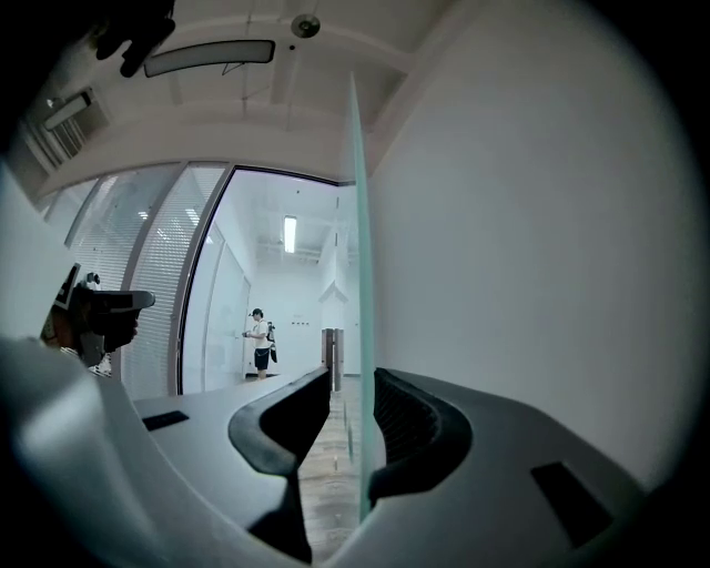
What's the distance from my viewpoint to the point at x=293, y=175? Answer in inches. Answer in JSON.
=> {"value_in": 46.1}
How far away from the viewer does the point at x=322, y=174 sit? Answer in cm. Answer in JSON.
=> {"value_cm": 123.3}
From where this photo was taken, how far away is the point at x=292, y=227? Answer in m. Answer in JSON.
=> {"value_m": 2.806}
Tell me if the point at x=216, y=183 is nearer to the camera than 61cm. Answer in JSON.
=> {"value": false}
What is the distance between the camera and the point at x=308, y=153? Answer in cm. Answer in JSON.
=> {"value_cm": 126.8}
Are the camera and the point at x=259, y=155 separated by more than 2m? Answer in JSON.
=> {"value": false}
